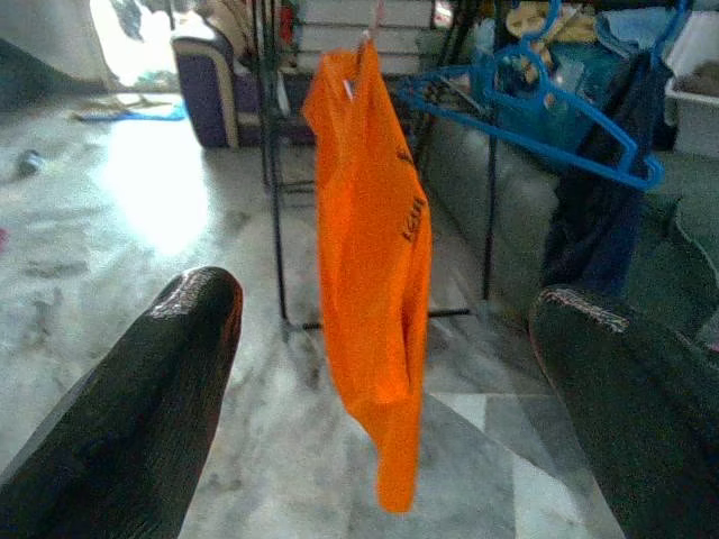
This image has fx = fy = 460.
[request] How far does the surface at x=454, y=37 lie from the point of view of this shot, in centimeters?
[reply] 129.3 cm
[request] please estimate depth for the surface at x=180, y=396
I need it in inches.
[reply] 2.7 in
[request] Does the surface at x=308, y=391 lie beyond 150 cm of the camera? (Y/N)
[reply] N
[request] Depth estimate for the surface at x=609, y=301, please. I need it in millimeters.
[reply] 86 mm
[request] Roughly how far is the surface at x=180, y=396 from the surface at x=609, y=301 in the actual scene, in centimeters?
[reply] 7.7 cm
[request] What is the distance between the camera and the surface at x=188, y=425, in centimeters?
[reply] 7.2 cm
